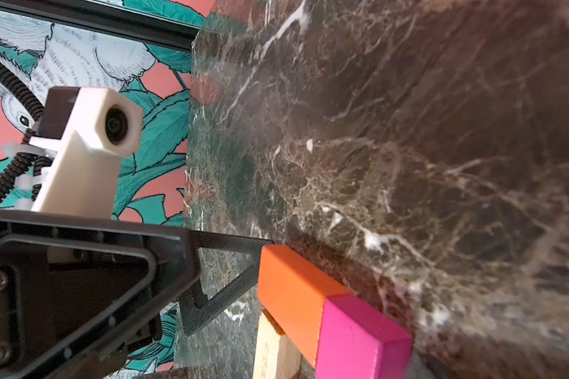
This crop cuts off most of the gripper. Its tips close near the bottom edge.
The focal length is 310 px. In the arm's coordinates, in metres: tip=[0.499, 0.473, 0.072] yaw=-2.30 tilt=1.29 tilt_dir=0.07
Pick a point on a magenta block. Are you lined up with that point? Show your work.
Magenta block: pixel (358, 367)
Going straight down, the gripper lands at: (342, 359)
Offset right in the picture ≈ 0.008 m
Offset up in the picture ≈ 0.000 m
Picture right, in the arm's axes = (cos(yaw), sin(yaw)) = (cos(-2.30), sin(-2.30)) = (-0.666, -0.746)
Picture up, in the arm's axes = (-sin(yaw), cos(yaw)) = (0.746, -0.666)
Move = offset right × picture right + offset up × picture up = 0.008 × (-0.666, -0.746) + 0.000 × (0.746, -0.666) = (-0.005, -0.006) m
Goal = tip + move = (0.499, 0.473) + (-0.005, -0.006) = (0.494, 0.467) m
Length of the move = √((-0.005)² + (-0.006)²) = 0.008 m
Lined up (within 0.02 m)? 0.008 < 0.02, so yes
